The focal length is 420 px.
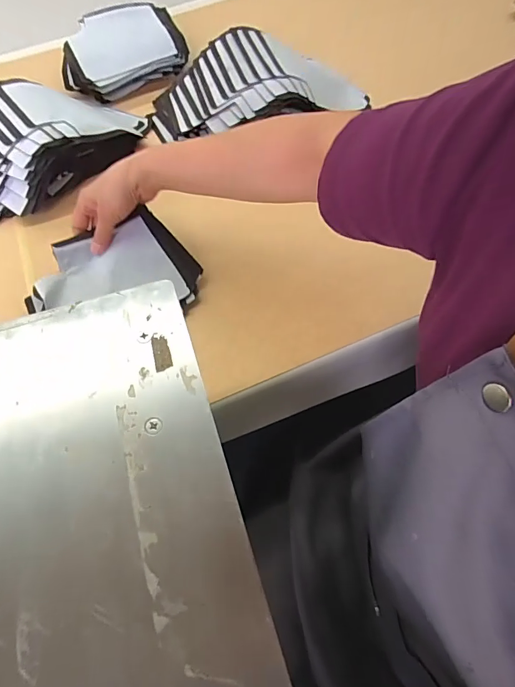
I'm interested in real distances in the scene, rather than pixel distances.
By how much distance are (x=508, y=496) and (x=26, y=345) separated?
327 millimetres

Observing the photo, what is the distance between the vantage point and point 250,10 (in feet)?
2.950

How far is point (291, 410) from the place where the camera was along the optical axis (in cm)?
48.0

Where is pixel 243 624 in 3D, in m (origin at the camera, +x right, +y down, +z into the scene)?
(-0.008, 0.154, 0.232)

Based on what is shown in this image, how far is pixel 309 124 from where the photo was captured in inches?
14.89

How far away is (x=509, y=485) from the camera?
0.209m

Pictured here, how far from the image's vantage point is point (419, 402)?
0.835 feet

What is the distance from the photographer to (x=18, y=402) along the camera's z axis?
0.293 metres

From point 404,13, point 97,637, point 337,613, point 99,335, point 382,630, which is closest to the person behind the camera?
point 97,637

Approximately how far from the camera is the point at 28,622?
0.231m

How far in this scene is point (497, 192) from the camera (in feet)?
0.707

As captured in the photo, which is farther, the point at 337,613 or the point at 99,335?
the point at 337,613

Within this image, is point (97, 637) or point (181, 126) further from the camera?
point (181, 126)

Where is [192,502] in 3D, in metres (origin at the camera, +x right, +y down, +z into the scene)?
(-0.040, 0.099, 0.262)

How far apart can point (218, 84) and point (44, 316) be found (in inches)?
18.06

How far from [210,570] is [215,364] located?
0.228m

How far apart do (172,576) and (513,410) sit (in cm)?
20.4

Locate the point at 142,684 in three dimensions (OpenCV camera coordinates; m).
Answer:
(-0.059, 0.176, 0.218)

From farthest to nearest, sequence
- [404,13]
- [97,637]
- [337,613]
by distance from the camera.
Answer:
[404,13] → [337,613] → [97,637]

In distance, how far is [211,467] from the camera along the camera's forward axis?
272 millimetres

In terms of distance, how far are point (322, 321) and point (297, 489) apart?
7.38 inches

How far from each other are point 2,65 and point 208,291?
26.38 inches

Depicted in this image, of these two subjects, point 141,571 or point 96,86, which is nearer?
point 141,571
